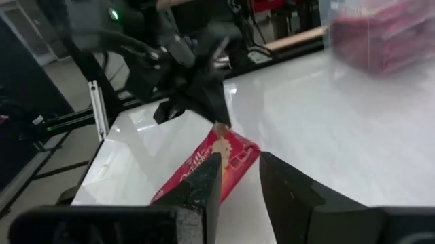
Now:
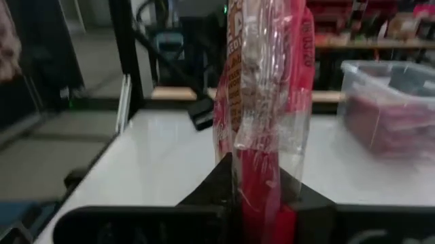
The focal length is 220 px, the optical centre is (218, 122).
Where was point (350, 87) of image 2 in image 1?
[329, 10]
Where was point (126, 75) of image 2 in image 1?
[92, 82]
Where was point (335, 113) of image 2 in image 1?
[322, 48]
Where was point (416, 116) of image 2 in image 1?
[411, 13]
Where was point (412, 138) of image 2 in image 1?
[412, 41]
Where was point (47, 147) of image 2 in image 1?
[59, 180]
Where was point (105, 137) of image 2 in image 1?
hidden
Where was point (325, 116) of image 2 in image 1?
[312, 55]
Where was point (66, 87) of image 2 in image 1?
[39, 115]
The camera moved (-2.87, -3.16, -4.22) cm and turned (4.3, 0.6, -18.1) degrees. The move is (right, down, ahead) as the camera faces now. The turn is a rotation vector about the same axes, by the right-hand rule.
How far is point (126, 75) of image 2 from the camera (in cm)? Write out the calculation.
Match in image 1: (92, 82)
Lens distortion: small
With the camera's turn undone = (92, 82) rotated by (-4.3, -0.6, 18.1) degrees = (107, 62)
Shift in x = 107 - 126 = -19 px
Pixels from centre = 107 - 218 = -111 px
Depth = (focal length * move right - pixels from centre * move ahead) / shift = (220 * (-2.87) - (-111) * (-4.22)) / (-19) = (-631.4 - 468.42) / (-19) = -1099.82 / (-19) = 57.9 cm
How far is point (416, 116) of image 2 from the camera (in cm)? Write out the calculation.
Match in image 1: (411, 13)
Lens distortion: small
With the camera's turn undone = (411, 13) rotated by (-4.3, -0.6, 18.1) degrees = (424, 95)
Shift in y = 95 - 116 = -21 px
Pixels from centre = 95 - 122 = -27 px
Depth = (focal length * move down - pixels from centre * move ahead) / shift = (220 * (-3.16) - (-27) * (-4.22)) / (-21) = (-695.2 - 113.94) / (-21) = -809.14 / (-21) = 38.5 cm
